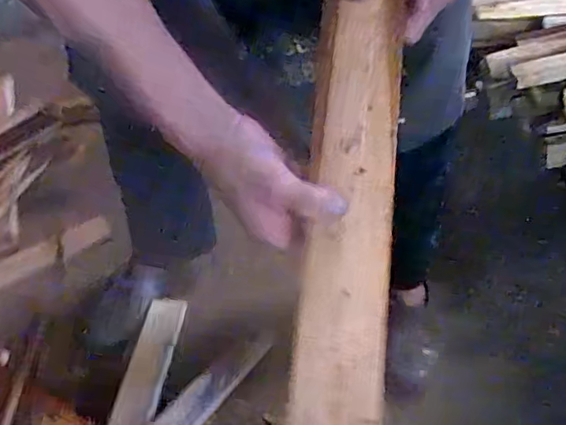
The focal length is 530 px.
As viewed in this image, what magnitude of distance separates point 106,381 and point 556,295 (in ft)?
2.00

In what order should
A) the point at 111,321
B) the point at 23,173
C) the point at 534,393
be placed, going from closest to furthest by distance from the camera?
the point at 534,393, the point at 111,321, the point at 23,173

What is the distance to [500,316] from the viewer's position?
0.69m

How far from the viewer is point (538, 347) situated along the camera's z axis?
641 millimetres

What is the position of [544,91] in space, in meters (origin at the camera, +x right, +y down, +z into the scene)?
(0.346, -0.159, 0.680)

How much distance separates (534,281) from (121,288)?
1.994 ft

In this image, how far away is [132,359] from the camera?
30.09 inches

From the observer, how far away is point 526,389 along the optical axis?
2.097ft

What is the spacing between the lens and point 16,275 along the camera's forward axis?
943mm

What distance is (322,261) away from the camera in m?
0.37

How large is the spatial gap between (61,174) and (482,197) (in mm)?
744

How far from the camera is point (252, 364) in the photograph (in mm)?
747

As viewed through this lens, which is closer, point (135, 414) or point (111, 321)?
point (135, 414)

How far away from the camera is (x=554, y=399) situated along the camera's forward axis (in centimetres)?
61.7

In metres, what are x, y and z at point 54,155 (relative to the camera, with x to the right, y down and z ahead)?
(-0.410, -0.098, 1.040)

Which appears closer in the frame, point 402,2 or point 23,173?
point 402,2

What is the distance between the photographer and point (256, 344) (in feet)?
2.52

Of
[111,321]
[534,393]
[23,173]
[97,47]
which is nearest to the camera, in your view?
[97,47]

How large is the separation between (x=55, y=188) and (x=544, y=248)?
0.83m

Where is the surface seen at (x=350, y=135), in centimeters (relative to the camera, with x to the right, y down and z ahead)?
(4.9, -5.4, 37.9)

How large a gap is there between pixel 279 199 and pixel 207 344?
0.47 metres

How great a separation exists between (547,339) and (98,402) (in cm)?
59.2
